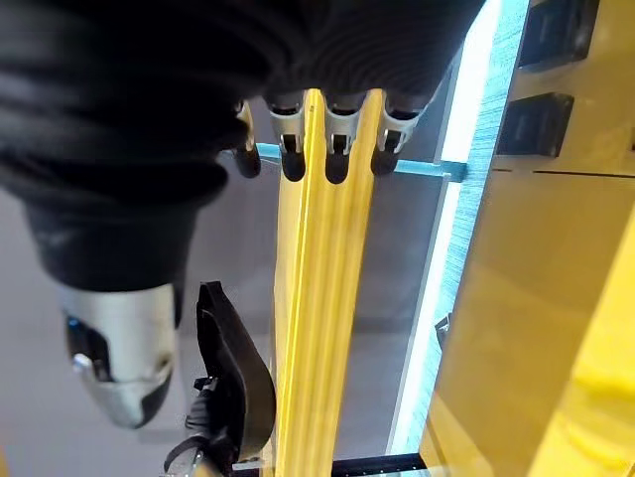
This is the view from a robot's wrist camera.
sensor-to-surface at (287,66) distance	6.4cm.
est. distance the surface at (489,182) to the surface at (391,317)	62.9cm.
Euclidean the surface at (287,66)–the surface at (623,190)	58.7cm.
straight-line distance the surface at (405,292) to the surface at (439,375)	34.2cm.
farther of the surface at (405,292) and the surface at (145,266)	The surface at (405,292).
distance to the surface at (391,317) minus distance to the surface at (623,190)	73.9cm.
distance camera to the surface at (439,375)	86.8cm.
